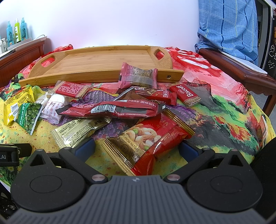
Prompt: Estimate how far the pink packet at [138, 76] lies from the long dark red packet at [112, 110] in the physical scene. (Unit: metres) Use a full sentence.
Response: The distance of the long dark red packet at [112, 110] from the pink packet at [138, 76] is about 0.091 metres.

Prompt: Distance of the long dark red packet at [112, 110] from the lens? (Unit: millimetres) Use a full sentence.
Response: Measured from the camera, the long dark red packet at [112, 110] is 140 millimetres away.

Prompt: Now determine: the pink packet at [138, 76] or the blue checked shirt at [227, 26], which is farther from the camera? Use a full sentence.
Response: Between the pink packet at [138, 76] and the blue checked shirt at [227, 26], the more distant from the lens is the blue checked shirt.

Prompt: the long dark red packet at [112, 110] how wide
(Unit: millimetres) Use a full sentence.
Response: Width-wise, the long dark red packet at [112, 110] comes in at 18 millimetres.

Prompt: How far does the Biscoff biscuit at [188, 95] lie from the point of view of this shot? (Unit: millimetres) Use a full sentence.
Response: The estimated depth of the Biscoff biscuit at [188, 95] from the camera is 203 millimetres.

